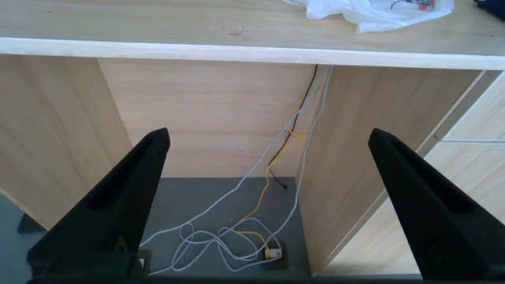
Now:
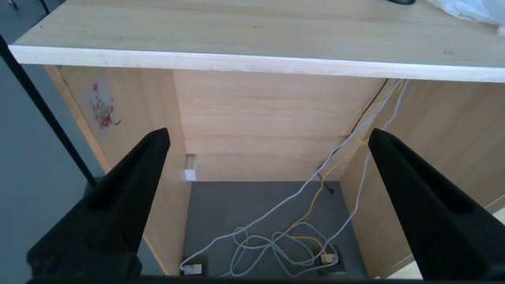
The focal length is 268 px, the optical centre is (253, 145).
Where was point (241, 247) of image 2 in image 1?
[185, 242]
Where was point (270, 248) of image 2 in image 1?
[214, 243]
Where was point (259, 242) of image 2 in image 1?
[205, 237]
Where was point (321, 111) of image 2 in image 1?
[258, 106]
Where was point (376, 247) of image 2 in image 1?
[316, 242]
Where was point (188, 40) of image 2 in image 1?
out of view
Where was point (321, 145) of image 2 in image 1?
[267, 140]
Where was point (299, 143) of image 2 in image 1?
[244, 138]
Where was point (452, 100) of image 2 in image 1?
[359, 91]
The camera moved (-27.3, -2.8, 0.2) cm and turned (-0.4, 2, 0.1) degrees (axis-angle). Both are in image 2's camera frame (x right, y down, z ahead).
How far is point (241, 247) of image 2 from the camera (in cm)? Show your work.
Same point in image 1: (185, 242)
Lens distortion: small
Corrected for the turn = (185, 242) rotated by (0.4, -2, -0.1) degrees = (175, 241)
Disparity in x = 175 - 241 = -66 px
Pixels from centre = 175 - 253 = -78 px
Depth = (focal length × move right - pixels from centre × move ahead) / disparity = (268 × (-27.3) - (-78) × 0.2) / (-66) = (-7316.4 - (-15.6)) / (-66) = -7300.8 / (-66) = 110.6 cm
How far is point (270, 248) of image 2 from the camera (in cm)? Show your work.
Same point in image 1: (214, 243)
Lens distortion: small
Corrected for the turn = (214, 243) rotated by (0.4, -2, -0.1) degrees = (205, 242)
Disparity in x = 205 - 270 = -65 px
Pixels from centre = 205 - 253 = -48 px
Depth = (focal length × move right - pixels from centre × move ahead) / disparity = (268 × (-27.3) - (-48) × 0.2) / (-65) = (-7316.4 - (-9.6)) / (-65) = -7306.8 / (-65) = 112.4 cm
